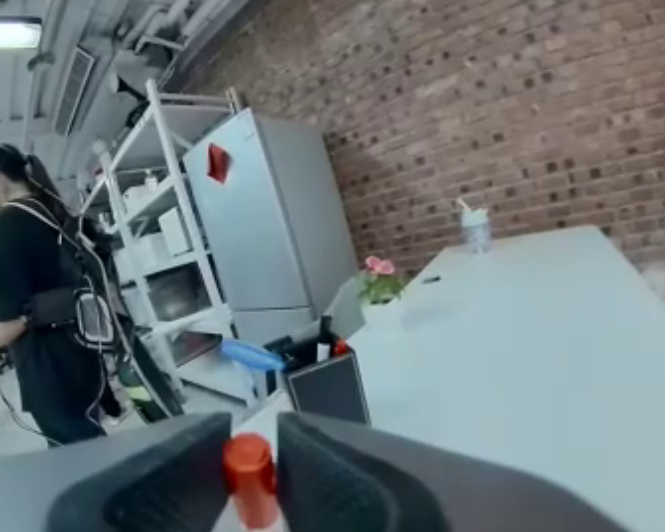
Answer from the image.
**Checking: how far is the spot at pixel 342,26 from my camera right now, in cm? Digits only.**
137.2

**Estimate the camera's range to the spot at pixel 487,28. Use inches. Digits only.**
42.9

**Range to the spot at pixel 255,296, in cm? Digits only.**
137.6

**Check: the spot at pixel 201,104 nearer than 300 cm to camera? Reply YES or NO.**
YES

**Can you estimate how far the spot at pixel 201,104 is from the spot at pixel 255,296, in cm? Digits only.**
123.7

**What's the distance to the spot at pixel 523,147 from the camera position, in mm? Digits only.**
1197

